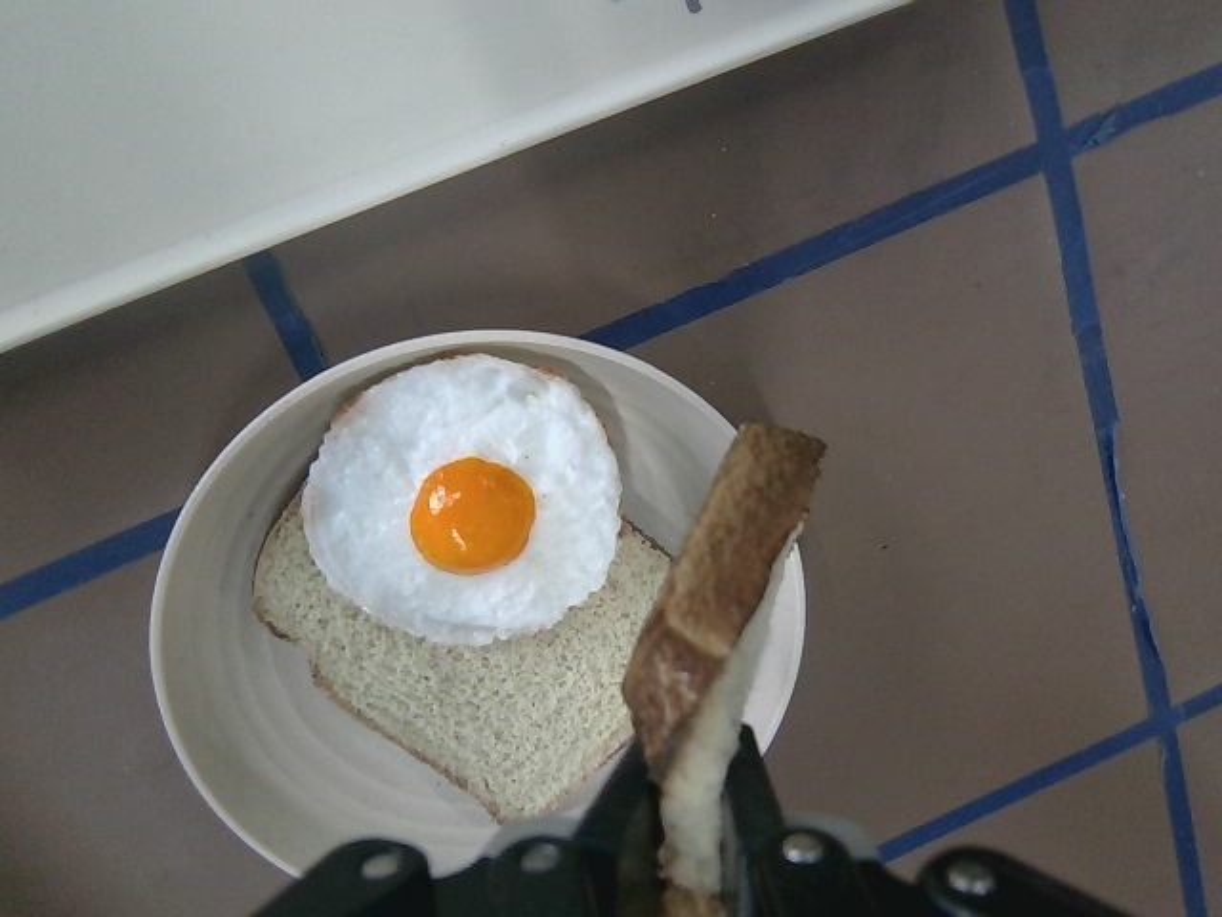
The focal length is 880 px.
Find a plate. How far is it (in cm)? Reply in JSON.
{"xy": [294, 774], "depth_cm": 28.8}
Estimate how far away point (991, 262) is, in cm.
29.5
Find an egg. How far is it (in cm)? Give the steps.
Position in the image: (461, 497)
Endpoints: (307, 540), (615, 463)
Span in pixels = √((615 − 307)² + (540 − 463)²) = 317 px
True span ≈ 9.2 cm
Distance = focal length × true span / span in pixels = 880 × 9.2 / 317 = 25.5 cm
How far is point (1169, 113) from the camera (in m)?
0.292
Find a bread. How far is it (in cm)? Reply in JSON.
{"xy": [690, 673], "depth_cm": 14.1}
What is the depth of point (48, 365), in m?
0.249
